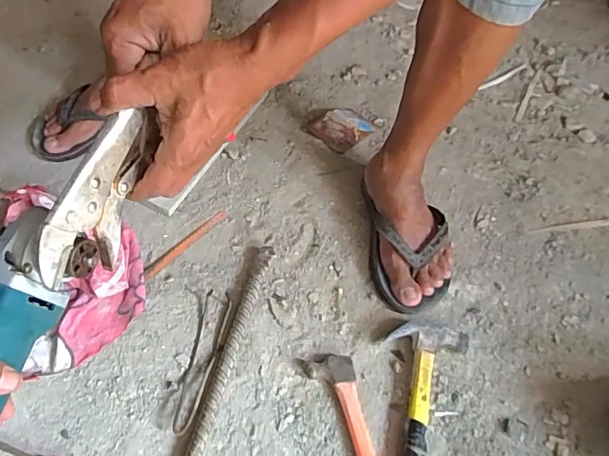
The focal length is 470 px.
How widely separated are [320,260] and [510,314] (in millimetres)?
254

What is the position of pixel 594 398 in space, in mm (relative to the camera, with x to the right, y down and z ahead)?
(329, 201, 631)

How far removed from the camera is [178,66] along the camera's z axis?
29.8 cm

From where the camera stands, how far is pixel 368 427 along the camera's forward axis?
21.86 inches

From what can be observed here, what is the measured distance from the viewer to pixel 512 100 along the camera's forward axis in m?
0.96

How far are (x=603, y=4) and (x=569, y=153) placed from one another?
0.50 meters

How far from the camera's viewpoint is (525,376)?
0.63 m

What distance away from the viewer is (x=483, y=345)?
2.146 feet

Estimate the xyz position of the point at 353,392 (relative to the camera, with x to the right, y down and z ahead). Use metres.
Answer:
(0.050, 0.190, 0.565)

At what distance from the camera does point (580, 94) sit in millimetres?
996

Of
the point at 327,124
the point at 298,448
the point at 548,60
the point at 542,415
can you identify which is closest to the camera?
the point at 298,448

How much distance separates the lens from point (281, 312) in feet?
2.01

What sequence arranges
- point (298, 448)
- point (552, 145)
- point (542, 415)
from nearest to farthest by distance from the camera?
point (298, 448) < point (542, 415) < point (552, 145)

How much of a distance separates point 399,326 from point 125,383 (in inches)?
13.50

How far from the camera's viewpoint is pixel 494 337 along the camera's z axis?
662 millimetres

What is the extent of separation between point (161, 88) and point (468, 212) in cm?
59.4

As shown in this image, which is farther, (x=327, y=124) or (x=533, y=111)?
(x=533, y=111)

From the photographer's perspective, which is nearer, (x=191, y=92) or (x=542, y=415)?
(x=191, y=92)

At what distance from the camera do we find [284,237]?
0.68 m

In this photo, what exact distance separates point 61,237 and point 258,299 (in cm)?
35.2

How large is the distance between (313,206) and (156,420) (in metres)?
0.38

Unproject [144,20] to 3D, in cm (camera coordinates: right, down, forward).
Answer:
(-11.0, -14.1, 30.5)

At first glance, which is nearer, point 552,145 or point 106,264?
point 106,264
